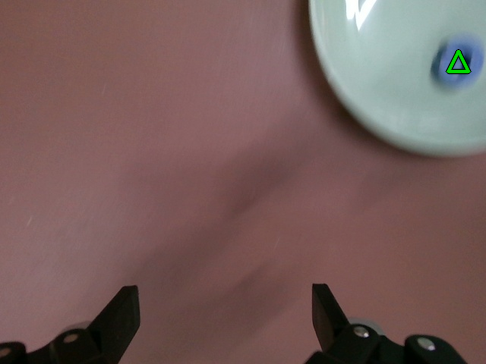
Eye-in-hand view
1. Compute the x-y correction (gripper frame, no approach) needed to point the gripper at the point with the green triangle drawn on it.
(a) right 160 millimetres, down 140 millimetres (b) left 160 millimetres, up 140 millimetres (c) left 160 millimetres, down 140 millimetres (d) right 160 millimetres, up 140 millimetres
(d)
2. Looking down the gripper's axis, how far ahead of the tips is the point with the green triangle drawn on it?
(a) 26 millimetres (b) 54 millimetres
(b)
